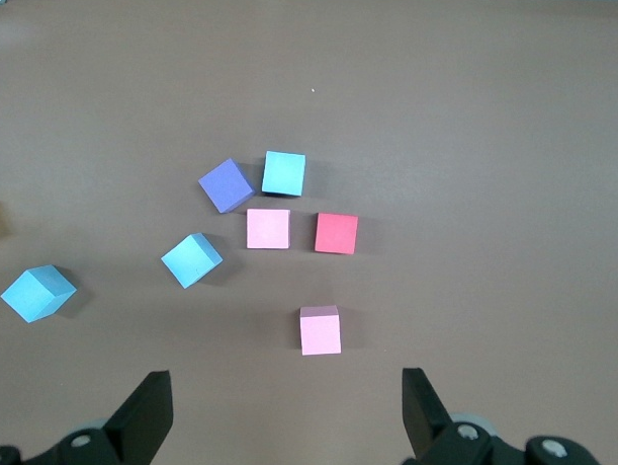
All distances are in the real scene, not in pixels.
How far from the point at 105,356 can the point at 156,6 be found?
1.942 feet

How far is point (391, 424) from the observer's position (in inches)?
26.44

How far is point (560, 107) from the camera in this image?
63.7 centimetres

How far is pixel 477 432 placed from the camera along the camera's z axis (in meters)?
0.102

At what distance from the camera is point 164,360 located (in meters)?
0.672

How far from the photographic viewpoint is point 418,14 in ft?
2.079

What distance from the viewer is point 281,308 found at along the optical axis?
665 mm

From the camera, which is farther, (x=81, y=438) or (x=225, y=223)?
(x=225, y=223)

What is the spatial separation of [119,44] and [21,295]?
0.432 meters

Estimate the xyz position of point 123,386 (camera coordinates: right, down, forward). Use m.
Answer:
(-0.320, 0.266, 0.674)

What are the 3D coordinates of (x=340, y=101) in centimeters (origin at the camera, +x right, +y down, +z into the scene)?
(5.2, -21.5, 64.4)

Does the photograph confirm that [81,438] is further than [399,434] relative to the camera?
No

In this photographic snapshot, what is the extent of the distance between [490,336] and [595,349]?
18.3 cm

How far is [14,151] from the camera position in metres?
0.656

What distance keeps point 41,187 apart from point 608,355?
1004mm

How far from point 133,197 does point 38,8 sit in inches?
13.46

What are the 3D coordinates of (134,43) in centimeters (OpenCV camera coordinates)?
(-28.9, -31.2, 64.4)

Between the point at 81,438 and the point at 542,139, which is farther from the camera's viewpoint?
the point at 542,139

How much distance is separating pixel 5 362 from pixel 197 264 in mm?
397

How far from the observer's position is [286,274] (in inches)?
26.05

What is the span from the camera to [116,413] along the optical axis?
4.61 inches
